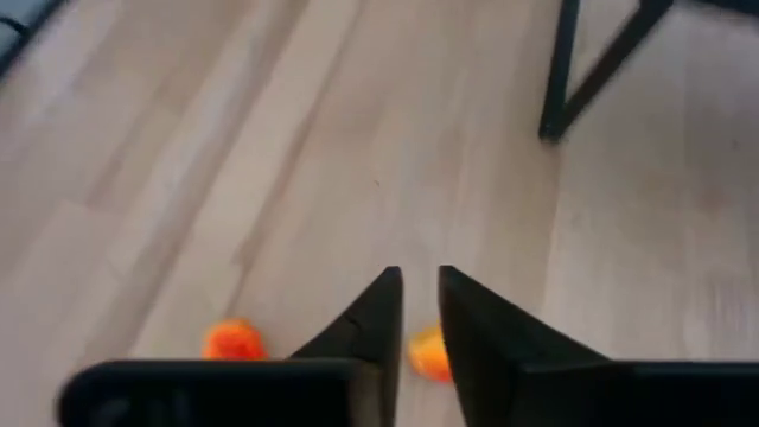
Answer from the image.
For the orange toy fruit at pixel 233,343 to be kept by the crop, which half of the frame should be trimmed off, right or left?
right

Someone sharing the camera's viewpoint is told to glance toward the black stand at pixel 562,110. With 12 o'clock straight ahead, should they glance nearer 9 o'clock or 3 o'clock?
3 o'clock

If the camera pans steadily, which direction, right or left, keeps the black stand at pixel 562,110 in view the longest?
right

